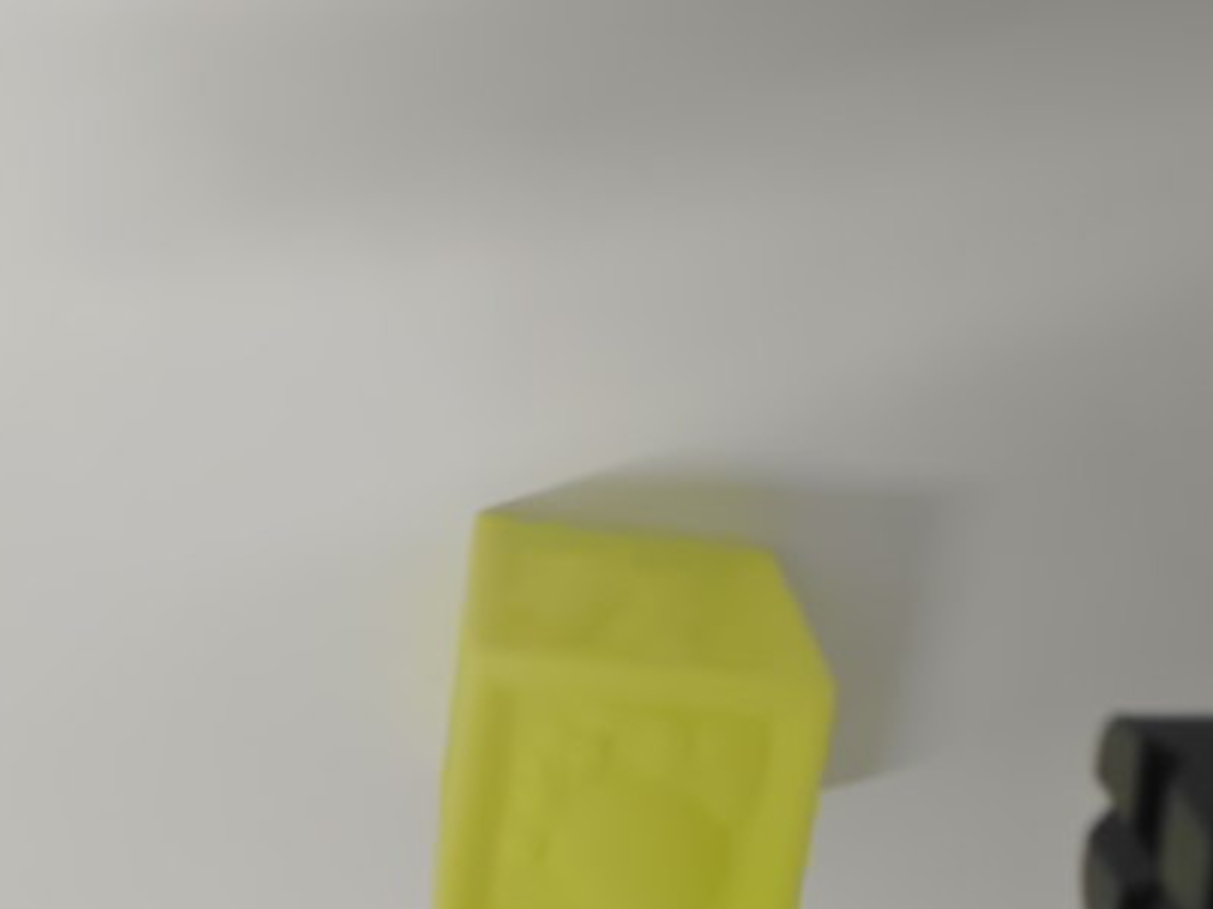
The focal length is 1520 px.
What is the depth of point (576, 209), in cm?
25.7
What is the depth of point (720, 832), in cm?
22.8
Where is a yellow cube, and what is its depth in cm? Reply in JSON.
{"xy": [642, 711], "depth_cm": 22.3}
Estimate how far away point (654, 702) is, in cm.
22.3
